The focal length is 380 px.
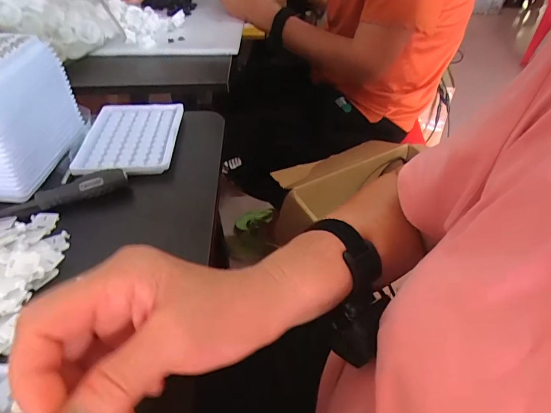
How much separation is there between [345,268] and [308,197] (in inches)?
15.42

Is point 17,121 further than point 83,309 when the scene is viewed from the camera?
Yes

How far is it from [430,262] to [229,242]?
3.591 ft

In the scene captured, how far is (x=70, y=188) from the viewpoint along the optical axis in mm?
377

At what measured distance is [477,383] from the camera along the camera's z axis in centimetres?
16.9

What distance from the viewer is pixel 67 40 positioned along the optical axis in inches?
22.26

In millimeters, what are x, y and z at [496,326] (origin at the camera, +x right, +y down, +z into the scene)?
(106, 58, 172)

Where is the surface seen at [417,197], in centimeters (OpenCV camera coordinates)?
(11.1, -0.7, 28.7)

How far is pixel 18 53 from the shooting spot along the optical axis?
37.4cm

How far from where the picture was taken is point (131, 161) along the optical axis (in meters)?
0.420

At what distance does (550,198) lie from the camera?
0.567 ft

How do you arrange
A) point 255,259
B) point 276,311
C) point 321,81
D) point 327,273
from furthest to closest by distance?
point 255,259, point 321,81, point 327,273, point 276,311

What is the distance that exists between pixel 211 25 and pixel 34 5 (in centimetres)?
26.9

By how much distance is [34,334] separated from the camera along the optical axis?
168 millimetres

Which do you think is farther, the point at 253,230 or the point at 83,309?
the point at 253,230

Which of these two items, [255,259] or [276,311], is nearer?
[276,311]

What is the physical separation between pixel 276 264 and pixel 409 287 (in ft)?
0.298

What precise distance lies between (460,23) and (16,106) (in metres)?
0.749

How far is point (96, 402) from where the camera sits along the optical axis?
17.3cm

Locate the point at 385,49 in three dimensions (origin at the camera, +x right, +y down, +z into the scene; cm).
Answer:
(20.0, -28.6, 67.1)

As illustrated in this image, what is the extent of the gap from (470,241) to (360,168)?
49.3 centimetres

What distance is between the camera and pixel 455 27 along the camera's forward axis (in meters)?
0.713

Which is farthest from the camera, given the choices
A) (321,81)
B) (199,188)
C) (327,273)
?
(321,81)
